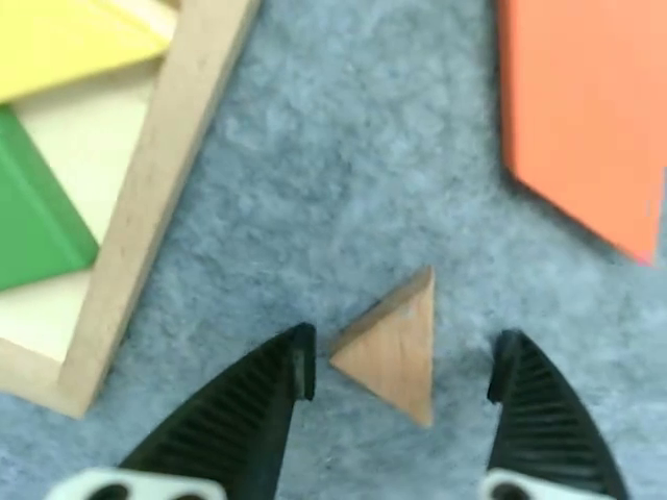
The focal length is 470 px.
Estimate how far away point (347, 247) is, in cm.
10.5
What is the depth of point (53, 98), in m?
0.090
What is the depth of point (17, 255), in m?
0.101
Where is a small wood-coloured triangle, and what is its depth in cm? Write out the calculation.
Location: (394, 352)
Edges: (332, 344), (433, 346)
Size in pixels = sqrt((433 - 332)^2 + (346 - 344)^2) = 101 px
True size ≈ 2.5 cm
Distance = focal length * true size / size in pixels = 470 * 2.5 / 101 = 11.6 cm
